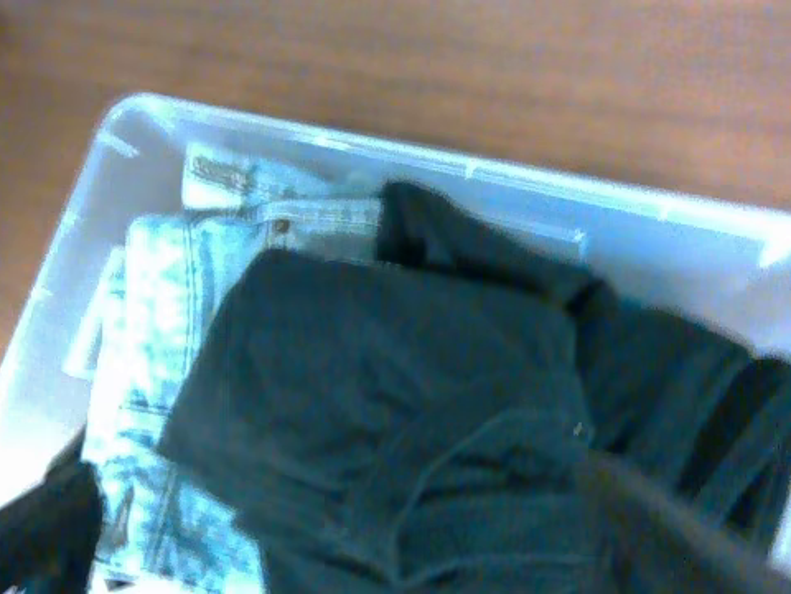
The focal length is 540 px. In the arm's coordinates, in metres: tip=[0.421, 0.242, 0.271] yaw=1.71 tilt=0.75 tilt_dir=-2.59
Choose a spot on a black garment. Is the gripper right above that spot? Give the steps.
Black garment: at (406, 381)
Where the gripper would land: (438, 457)
Gap right in the picture ≈ -0.012 m
Gap up in the picture ≈ 0.032 m
Picture right, in the arm's axes = (cos(yaw), sin(yaw)) = (cos(1.71), sin(1.71)) = (-0.139, 0.990)
Picture up, in the arm's axes = (-sin(yaw), cos(yaw)) = (-0.990, -0.139)
Move = gap right × picture right + gap up × picture up = -0.012 × (-0.139, 0.990) + 0.032 × (-0.990, -0.139) = (-0.030, -0.016) m
New position = tip + move = (0.421, 0.242) + (-0.030, -0.016) = (0.391, 0.226) m
Length of the move = √((-0.030)² + (-0.016)²) = 0.034 m
Lined up (within 0.02 m)? 0.034 ≥ 0.02, so no
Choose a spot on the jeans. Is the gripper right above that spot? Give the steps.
Jeans: at (168, 314)
Where the gripper would land: (438, 457)
Gap right in the picture ≈ -0.144 m
Gap up in the picture ≈ 0.073 m
Picture right, in the arm's axes = (cos(yaw), sin(yaw)) = (cos(1.71), sin(1.71)) = (-0.139, 0.990)
Picture up, in the arm's axes = (-sin(yaw), cos(yaw)) = (-0.990, -0.139)
Move = gap right × picture right + gap up × picture up = -0.144 × (-0.139, 0.990) + 0.073 × (-0.990, -0.139) = (-0.052, -0.153) m
New position = tip + move = (0.421, 0.242) + (-0.052, -0.153) = (0.369, 0.089) m
Length of the move = √((-0.052)² + (-0.153)²) = 0.162 m
Lined up (within 0.02 m)? 0.162 ≥ 0.02, so no
